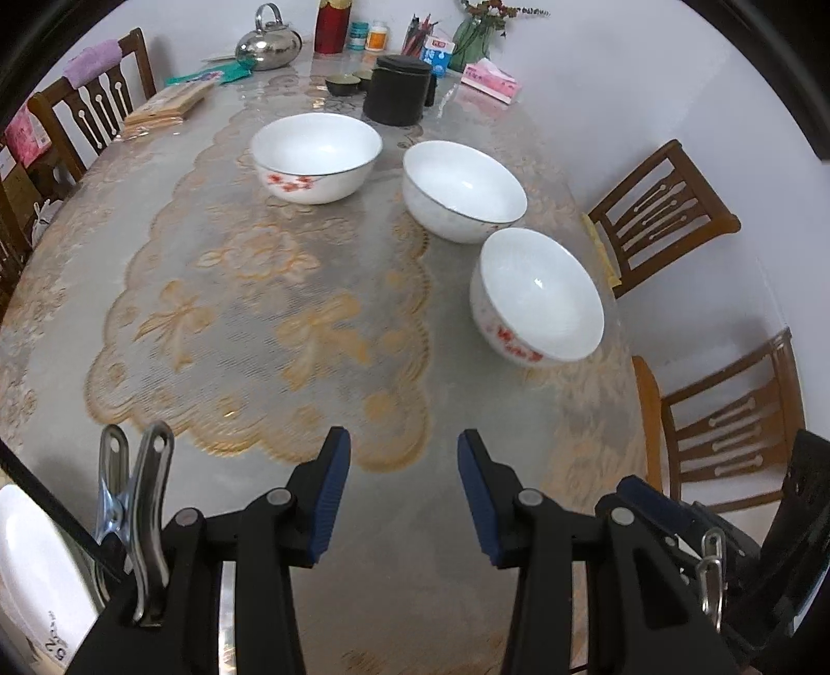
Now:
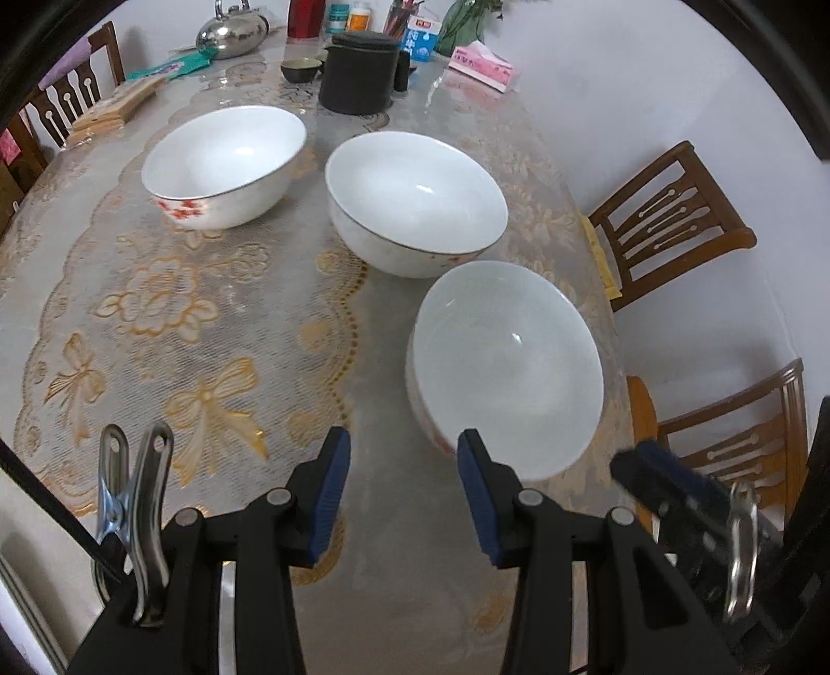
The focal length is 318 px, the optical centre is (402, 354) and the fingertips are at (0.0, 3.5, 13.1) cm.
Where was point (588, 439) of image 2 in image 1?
[594, 347]
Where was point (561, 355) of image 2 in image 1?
[572, 296]
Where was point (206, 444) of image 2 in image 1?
[316, 356]
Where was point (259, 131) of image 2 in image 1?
[339, 133]
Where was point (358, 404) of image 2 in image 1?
[432, 328]
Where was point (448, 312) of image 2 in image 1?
[496, 259]
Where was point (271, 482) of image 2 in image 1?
[371, 383]
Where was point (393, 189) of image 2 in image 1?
[447, 182]
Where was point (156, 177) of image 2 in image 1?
[262, 158]
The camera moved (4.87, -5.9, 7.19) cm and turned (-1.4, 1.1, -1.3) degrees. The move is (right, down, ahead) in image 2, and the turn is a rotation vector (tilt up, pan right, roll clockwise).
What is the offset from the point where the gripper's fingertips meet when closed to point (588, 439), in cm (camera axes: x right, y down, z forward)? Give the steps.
In image 1: (594, 347)
Lens distortion: too large to triangulate
Depth ~ 15.2 cm
Right of the camera ~ 10.4 cm
Down from the camera ~ 4.7 cm
From the fingertips = (right, down, depth) - fingertips = (10.4, 4.7, 15.2) - (0.0, 3.5, 13.1) = (10.4, 1.2, 2.1) cm
Between the fingers? no
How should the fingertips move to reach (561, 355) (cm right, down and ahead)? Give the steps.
In image 1: (572, 296)
Lens distortion: too large to triangulate
Depth ~ 18.7 cm
Right of the camera ~ 10.3 cm
Down from the camera ~ 0.0 cm
From the fingertips = (right, down, depth) - fingertips = (10.3, 0.0, 18.7) - (0.0, 3.5, 13.1) = (10.3, -3.5, 5.6) cm
Between the fingers? no
